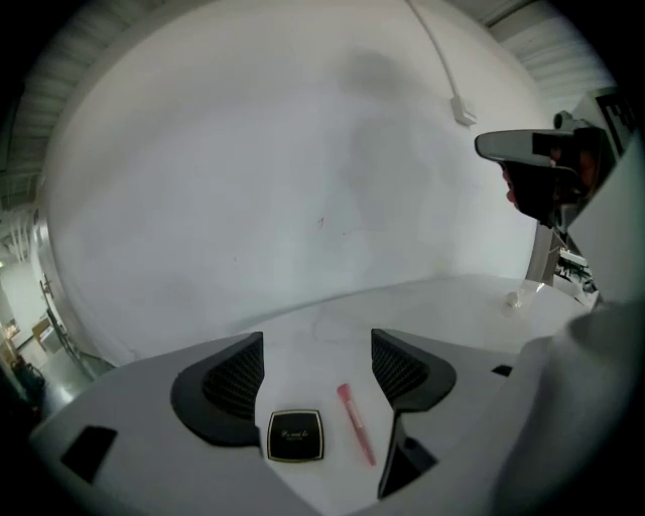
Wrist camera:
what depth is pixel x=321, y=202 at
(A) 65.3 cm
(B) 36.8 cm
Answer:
B
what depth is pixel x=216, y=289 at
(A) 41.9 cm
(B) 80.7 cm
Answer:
A
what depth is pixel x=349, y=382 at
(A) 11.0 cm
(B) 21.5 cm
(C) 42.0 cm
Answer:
B
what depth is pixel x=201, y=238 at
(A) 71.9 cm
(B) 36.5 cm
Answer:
B
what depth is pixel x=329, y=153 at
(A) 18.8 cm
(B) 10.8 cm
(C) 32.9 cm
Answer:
C
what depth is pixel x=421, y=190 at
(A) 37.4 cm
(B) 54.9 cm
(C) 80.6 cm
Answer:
A
